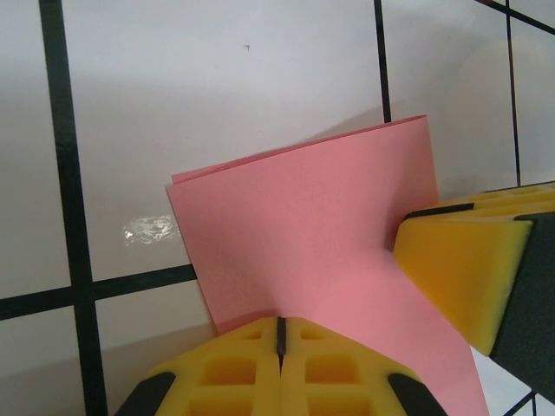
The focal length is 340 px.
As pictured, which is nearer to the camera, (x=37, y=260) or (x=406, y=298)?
(x=37, y=260)

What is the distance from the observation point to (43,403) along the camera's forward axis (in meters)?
0.07

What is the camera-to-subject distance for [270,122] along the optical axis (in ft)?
0.32

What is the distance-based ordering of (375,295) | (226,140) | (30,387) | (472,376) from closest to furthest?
(30,387), (226,140), (375,295), (472,376)

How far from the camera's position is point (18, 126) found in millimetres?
66

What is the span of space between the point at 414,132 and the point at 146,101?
0.317 feet

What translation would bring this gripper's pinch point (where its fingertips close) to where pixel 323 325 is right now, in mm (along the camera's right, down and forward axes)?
(13, 1, 11)

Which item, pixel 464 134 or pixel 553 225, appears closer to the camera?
pixel 553 225

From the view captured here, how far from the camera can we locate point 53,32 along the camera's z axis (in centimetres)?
6.9

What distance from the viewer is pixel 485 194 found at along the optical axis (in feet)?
0.41

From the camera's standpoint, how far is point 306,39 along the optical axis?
0.340 feet

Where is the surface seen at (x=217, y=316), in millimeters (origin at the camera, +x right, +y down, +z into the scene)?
(-15, 27, 87)

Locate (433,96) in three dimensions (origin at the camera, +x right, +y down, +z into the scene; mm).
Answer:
(64, -46, 138)

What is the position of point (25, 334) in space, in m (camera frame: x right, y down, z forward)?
(-0.049, 0.024, 0.066)

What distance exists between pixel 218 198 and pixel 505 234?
69mm

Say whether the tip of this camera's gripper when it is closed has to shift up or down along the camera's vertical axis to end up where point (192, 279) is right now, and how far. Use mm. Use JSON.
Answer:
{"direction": "up", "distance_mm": 17}

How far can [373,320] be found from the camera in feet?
0.38

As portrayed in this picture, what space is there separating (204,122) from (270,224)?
0.105ft

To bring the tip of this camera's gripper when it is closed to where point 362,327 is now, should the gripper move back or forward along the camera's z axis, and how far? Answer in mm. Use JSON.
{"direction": "forward", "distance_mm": 19}

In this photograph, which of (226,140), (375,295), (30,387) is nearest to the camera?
(30,387)

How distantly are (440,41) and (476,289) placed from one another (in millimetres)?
108

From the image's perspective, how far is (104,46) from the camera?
74mm

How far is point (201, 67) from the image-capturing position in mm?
86

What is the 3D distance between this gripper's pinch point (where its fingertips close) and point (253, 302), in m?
0.01

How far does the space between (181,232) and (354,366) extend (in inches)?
1.90

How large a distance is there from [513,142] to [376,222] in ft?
0.37

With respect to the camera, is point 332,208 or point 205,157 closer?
point 205,157
